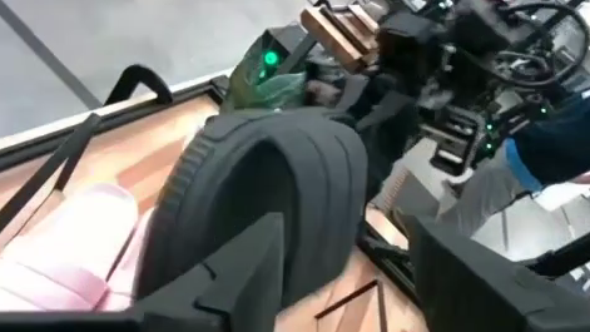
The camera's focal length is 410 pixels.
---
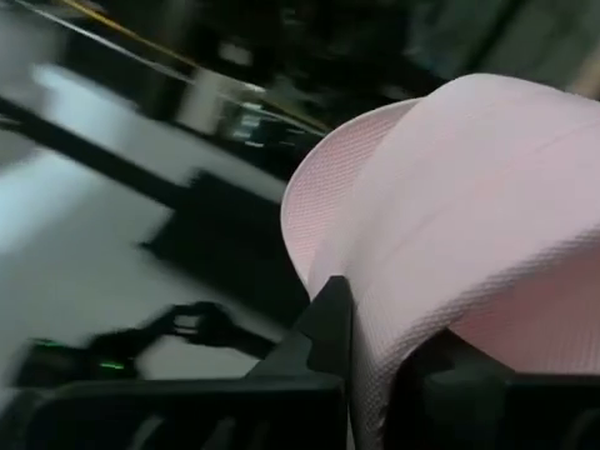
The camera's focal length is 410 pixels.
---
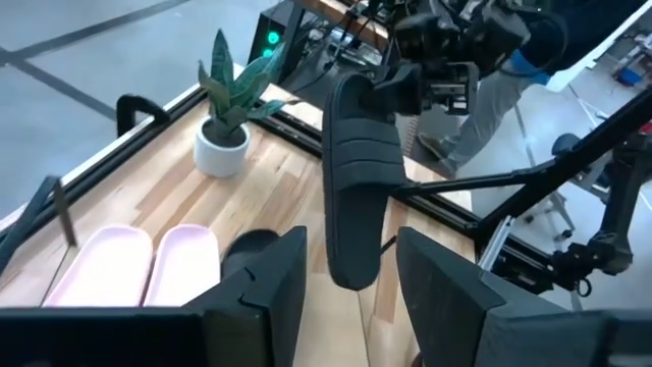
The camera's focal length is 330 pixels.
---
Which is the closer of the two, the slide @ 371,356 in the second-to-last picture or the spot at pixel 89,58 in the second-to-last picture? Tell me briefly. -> The slide @ 371,356 in the second-to-last picture is closest.
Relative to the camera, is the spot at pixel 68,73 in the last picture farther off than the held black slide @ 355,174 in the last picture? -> Yes
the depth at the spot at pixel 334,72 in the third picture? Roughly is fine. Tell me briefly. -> Depth: 2641 mm.
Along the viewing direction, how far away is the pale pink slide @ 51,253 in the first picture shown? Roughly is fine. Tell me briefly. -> That's 386 mm.
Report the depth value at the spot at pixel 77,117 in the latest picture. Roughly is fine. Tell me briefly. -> It's roughly 1636 mm from the lens.
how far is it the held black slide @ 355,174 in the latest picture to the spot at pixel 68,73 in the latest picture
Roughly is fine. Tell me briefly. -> Estimated: 2153 mm.
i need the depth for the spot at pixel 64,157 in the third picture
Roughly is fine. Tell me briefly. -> About 1467 mm from the camera.
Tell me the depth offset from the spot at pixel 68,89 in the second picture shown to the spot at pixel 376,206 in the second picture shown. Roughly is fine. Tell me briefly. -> Roughly -3628 mm.
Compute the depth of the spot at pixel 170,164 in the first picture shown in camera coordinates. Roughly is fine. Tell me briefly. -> The depth is 702 mm.
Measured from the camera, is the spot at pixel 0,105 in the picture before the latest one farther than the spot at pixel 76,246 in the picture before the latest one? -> No
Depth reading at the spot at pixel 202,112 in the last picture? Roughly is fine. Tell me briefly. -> Its depth is about 732 mm.
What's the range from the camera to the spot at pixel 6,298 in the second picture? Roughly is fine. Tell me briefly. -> Its depth is about 2840 mm.
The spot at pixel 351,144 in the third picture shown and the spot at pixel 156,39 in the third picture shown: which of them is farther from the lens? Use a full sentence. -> The spot at pixel 156,39 in the third picture shown is further.
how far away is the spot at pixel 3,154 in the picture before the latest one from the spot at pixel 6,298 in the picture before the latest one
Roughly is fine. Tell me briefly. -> The distance is about 1060 mm.
